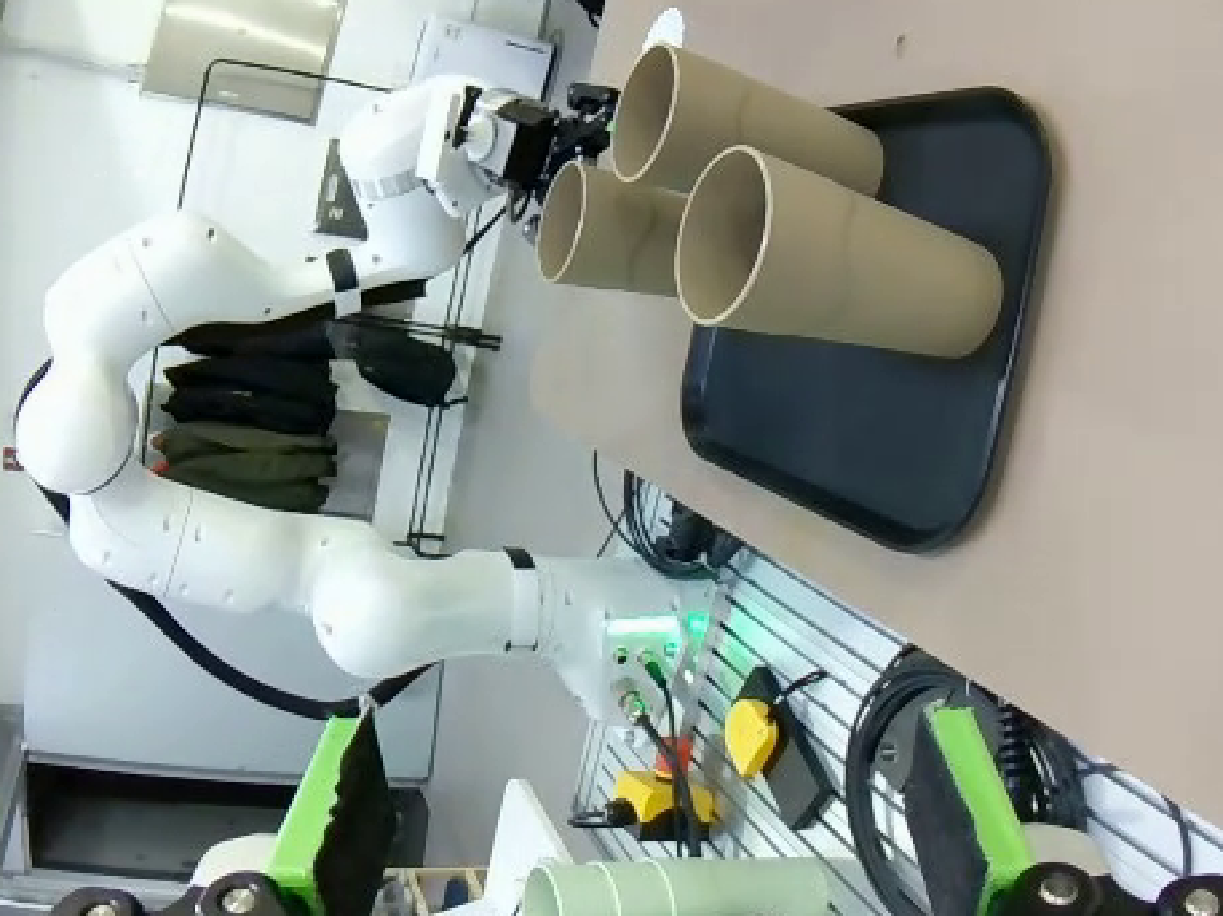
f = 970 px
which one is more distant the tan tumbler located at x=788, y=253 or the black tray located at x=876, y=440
The black tray.
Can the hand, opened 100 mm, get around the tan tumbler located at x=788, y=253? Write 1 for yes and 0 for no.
1
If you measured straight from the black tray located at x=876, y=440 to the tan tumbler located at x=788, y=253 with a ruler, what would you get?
~195 mm.
